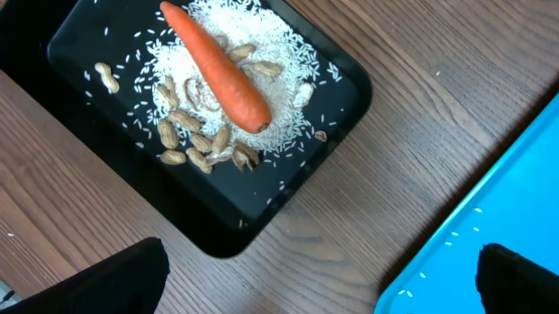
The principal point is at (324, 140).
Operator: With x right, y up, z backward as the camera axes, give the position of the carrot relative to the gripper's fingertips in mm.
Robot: (-56, 59, -142)
